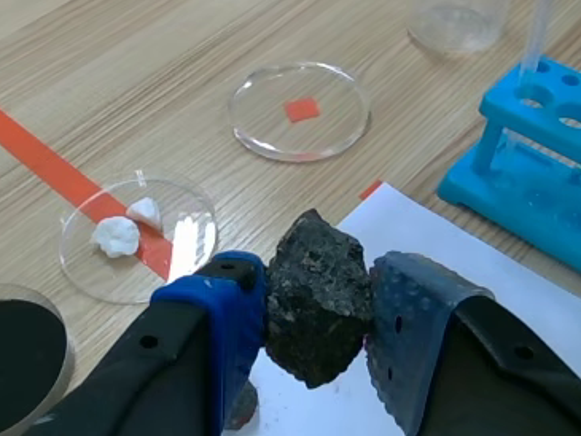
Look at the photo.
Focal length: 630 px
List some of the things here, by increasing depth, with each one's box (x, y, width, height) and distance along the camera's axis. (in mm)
white stone: [91, 216, 49, 42], 344 mm
white stone: [126, 197, 36, 35], 354 mm
clear petri dish: [59, 170, 159, 134], 357 mm
red tape strip: [283, 97, 37, 27], 412 mm
clear petri dish: [229, 62, 142, 100], 412 mm

